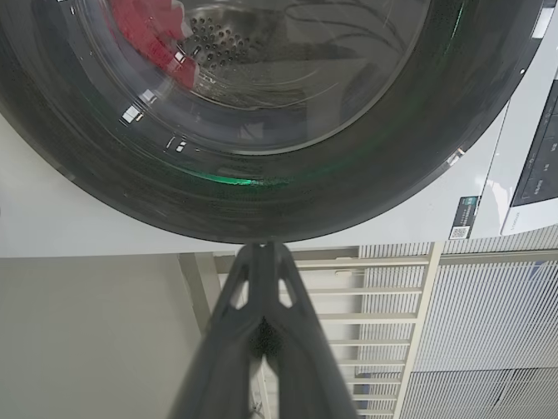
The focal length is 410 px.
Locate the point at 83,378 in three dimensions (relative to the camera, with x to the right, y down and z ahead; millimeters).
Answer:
(-425, 370, 873)

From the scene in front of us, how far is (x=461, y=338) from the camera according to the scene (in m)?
2.110

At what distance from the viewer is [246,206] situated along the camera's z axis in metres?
0.420

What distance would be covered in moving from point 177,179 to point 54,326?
56.8cm

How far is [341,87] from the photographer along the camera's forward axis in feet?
1.306

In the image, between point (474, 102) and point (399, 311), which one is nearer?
point (474, 102)

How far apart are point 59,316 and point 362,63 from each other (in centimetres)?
75.5

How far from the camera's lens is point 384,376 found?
224.2cm

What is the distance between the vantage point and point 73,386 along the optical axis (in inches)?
32.84

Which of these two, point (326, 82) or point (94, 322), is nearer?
point (326, 82)

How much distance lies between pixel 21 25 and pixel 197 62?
0.175 m

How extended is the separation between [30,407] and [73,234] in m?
0.414

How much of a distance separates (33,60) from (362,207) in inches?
12.96

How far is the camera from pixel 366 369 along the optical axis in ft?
7.104

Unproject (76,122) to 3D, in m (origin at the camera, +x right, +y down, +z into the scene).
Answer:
(-0.187, -0.081, 0.362)

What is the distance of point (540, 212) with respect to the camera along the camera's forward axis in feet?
1.605

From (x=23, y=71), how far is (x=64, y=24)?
0.176ft

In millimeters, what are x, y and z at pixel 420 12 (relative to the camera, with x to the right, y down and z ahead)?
(120, -166, 335)

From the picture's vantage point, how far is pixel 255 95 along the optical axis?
43.3 cm

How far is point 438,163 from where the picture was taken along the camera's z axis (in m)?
0.374

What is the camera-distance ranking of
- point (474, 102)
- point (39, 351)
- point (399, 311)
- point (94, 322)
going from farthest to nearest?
point (399, 311), point (94, 322), point (39, 351), point (474, 102)

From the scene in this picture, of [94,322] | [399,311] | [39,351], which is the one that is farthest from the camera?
[399,311]
